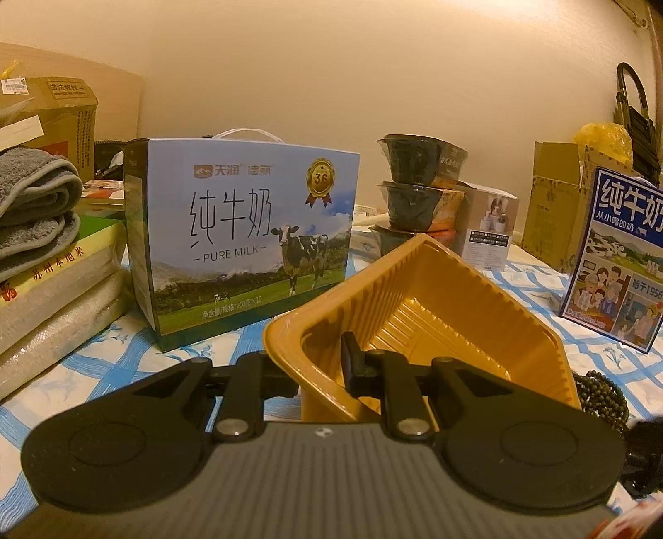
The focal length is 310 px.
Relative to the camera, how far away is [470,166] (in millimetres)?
1143

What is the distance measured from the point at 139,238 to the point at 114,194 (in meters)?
0.360

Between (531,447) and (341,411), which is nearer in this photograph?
(531,447)

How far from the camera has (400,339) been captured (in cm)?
25.7

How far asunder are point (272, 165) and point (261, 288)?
0.134 meters

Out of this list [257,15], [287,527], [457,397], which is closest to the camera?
[287,527]

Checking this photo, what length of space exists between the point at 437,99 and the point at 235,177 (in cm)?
110.9

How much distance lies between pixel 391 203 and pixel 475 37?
1060 millimetres

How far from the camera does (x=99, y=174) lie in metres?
0.713

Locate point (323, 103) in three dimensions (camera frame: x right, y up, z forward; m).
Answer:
(0.002, 0.610, 1.080)

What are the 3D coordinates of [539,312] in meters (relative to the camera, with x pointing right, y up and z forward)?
(0.384, -0.088, 0.443)

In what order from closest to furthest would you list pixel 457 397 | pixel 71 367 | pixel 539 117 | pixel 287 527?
pixel 287 527 < pixel 457 397 < pixel 71 367 < pixel 539 117

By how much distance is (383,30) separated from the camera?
37.76 inches

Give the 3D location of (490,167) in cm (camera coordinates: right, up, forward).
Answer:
(71.7, 40.6, 113.6)

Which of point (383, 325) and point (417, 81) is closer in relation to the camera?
point (383, 325)

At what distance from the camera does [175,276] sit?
259mm

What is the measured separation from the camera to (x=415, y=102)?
106.4 centimetres

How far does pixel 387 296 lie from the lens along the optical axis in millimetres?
238

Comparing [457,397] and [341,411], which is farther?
[341,411]

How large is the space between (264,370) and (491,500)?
81 millimetres

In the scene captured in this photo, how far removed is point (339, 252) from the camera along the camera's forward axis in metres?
0.417

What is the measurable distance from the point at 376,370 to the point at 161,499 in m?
0.082

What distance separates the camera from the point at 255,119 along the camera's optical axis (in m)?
1.102
